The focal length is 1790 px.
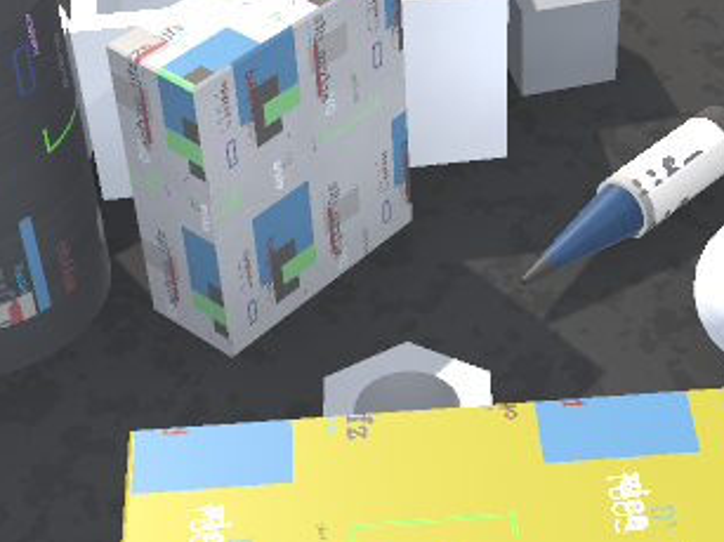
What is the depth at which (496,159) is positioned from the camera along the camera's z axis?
0.508m

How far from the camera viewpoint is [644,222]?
0.471 meters

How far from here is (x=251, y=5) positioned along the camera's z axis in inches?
16.60

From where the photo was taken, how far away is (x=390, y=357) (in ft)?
1.385

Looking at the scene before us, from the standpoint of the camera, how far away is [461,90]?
49.2 cm

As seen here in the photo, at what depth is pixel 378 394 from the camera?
0.421m
